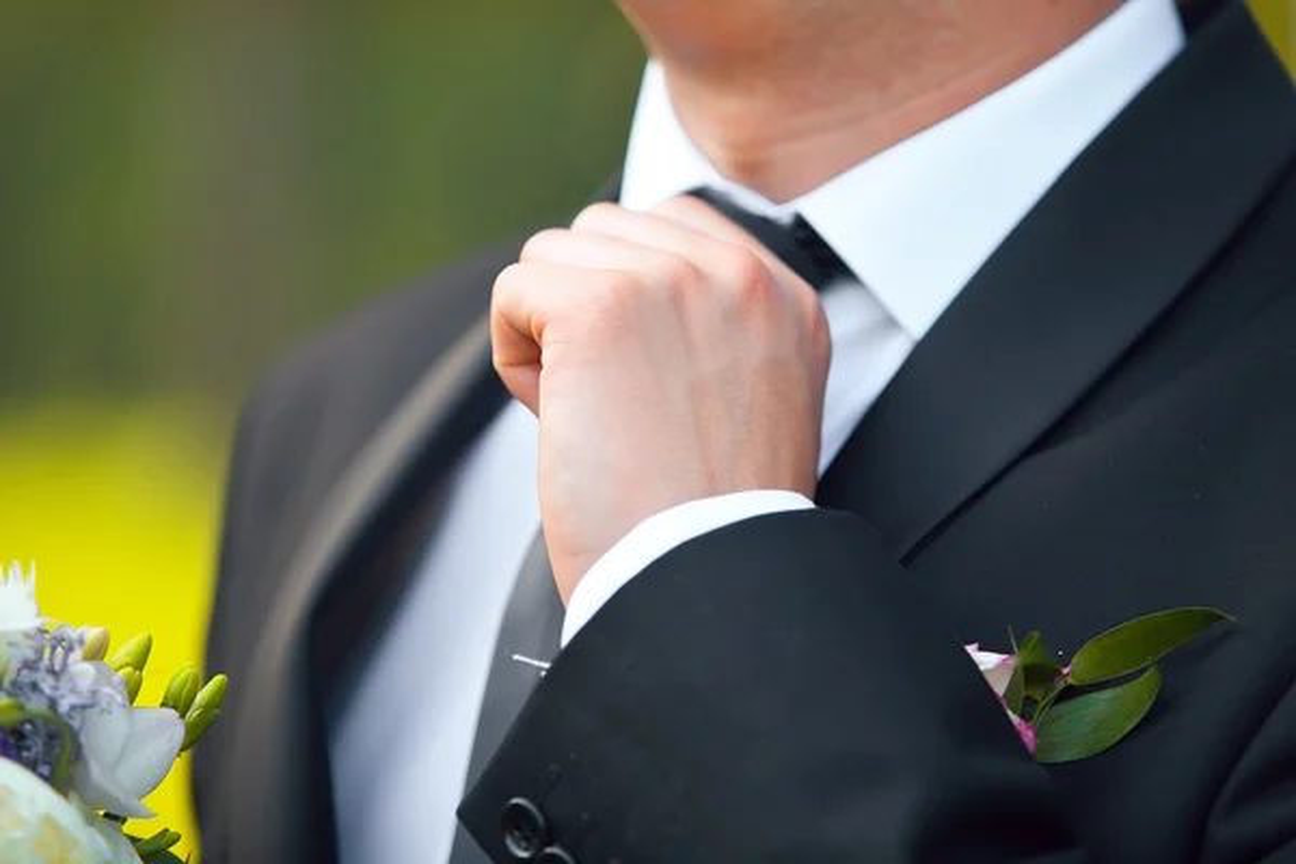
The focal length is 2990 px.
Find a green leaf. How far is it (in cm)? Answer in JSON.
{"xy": [1139, 644], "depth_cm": 79.7}
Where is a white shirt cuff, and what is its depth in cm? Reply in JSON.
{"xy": [664, 543], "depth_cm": 81.1}
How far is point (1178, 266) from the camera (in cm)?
86.2
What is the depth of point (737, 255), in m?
0.863
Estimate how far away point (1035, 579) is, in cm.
83.8
